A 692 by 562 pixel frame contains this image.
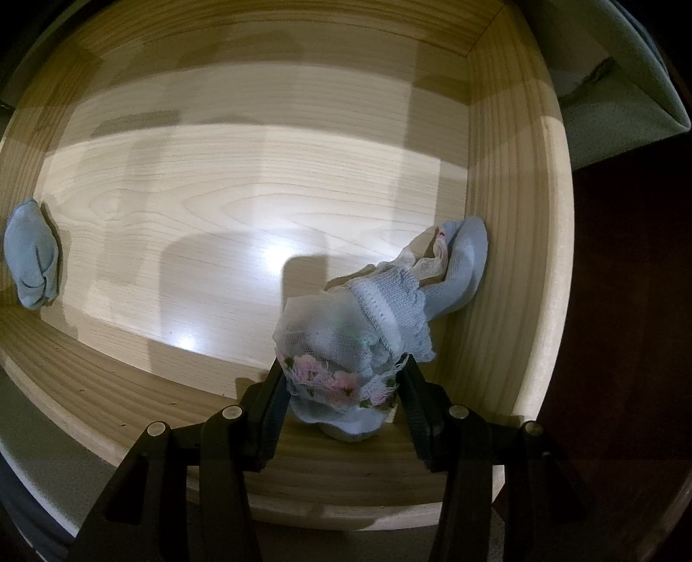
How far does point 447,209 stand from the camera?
134 millimetres

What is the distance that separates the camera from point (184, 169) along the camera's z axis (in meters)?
0.120

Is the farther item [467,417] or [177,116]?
[177,116]

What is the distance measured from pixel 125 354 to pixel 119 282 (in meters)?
0.046

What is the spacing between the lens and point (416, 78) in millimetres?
127

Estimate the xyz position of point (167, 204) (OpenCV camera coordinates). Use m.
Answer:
(-0.101, -0.050, 0.121)

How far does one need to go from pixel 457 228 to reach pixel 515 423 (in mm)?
96

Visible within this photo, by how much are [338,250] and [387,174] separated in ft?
0.159

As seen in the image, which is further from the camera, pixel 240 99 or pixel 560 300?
pixel 240 99

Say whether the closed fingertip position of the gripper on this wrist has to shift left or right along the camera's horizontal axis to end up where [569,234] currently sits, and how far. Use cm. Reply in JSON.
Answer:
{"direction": "right", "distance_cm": 8.1}

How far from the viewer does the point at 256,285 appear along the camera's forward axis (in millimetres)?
129

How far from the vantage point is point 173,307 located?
0.412ft

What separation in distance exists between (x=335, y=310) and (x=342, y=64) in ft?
0.500

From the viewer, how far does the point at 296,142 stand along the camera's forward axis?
12.5 centimetres

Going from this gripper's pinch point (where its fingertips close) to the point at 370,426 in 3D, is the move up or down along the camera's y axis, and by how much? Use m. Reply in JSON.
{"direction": "down", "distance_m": 0.024}

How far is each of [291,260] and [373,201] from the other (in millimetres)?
51

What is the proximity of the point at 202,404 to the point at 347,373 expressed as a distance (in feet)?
0.297

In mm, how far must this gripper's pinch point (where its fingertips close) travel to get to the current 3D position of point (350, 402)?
32

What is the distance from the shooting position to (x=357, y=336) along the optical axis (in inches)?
3.68

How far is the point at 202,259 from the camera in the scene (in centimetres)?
12.5

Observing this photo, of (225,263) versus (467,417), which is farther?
(225,263)

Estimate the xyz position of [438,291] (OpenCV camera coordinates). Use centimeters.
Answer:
(4.2, 0.0, 11.4)

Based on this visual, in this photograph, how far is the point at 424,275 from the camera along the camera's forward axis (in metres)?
0.121

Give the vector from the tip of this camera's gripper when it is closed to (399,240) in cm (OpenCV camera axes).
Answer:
(2.7, -6.3, 0.4)

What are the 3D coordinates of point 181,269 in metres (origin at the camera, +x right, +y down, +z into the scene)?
(-0.088, -0.013, 0.125)
